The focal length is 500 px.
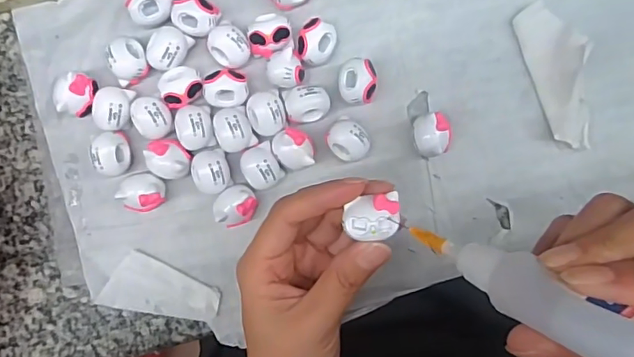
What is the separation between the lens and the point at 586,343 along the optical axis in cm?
14.9

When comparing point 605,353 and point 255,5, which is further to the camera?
point 255,5

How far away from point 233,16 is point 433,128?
134 millimetres

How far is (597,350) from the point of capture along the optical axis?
147 millimetres

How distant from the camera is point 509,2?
0.30 m

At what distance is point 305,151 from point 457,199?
97 mm

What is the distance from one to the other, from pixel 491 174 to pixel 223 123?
162 millimetres

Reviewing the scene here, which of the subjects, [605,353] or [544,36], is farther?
[544,36]

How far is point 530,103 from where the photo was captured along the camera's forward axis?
30.2 centimetres

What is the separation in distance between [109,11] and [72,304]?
0.18 metres

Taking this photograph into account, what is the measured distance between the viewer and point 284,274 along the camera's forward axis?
245 millimetres

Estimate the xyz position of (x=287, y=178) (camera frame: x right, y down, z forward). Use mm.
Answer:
(-17, 0, 302)

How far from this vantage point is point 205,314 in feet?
1.00

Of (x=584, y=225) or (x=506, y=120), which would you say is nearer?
(x=584, y=225)

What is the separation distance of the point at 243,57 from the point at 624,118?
0.23 meters

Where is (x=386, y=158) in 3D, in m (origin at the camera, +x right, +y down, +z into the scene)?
(0.042, -0.012, 0.305)

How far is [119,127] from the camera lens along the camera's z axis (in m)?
0.29

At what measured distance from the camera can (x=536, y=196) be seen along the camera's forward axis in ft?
1.00

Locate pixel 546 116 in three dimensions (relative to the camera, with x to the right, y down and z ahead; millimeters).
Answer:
(137, -37, 300)

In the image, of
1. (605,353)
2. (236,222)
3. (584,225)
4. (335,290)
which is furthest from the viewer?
(236,222)

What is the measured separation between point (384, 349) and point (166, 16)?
25.9 centimetres

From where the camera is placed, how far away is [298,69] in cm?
28.1

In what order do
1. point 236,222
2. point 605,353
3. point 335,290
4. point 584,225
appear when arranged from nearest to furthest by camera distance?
point 605,353 → point 584,225 → point 335,290 → point 236,222
